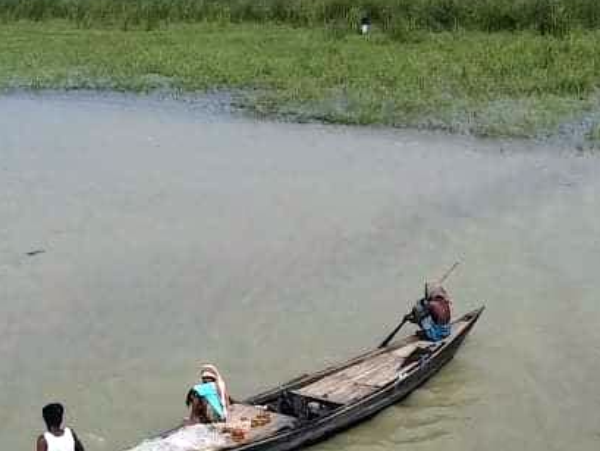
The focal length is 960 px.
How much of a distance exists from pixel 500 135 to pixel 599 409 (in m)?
13.5

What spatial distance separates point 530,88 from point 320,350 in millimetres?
17709

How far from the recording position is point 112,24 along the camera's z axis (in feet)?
154

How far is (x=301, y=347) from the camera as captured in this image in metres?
11.7

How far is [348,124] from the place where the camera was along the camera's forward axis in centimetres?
2445

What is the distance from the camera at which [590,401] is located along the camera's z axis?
32.7 feet

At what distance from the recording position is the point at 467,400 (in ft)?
33.7

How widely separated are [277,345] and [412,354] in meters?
1.92

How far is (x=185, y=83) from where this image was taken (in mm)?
31259

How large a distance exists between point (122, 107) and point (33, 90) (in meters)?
4.82

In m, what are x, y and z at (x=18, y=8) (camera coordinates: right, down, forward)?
(-14.37, -11.14, 51.69)

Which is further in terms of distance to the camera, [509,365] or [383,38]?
[383,38]

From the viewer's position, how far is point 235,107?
89.6ft

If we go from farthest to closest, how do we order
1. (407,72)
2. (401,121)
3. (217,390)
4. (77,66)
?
(77,66) > (407,72) > (401,121) > (217,390)

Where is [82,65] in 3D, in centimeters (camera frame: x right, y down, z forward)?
(-766, -568, 3548)

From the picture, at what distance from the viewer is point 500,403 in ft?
33.2

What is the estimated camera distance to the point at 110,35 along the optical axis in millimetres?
43260

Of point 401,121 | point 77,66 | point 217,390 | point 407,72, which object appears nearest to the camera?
point 217,390

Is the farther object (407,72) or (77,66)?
(77,66)

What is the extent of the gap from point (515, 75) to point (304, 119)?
7.70 m

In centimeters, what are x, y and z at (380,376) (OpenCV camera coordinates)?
(86, 161, 1018)

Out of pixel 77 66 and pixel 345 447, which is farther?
pixel 77 66

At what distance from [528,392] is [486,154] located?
37.3 feet
